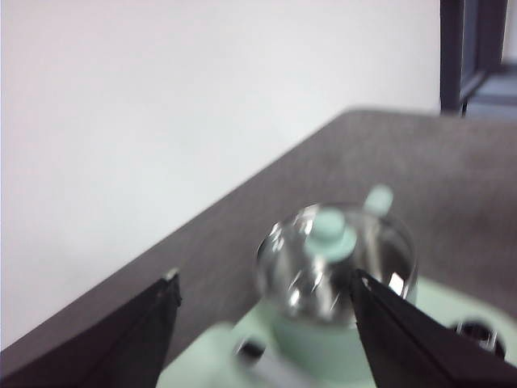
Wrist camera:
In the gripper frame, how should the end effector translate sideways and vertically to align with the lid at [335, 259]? right 67 mm, down 111 mm
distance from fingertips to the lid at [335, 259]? 242 mm
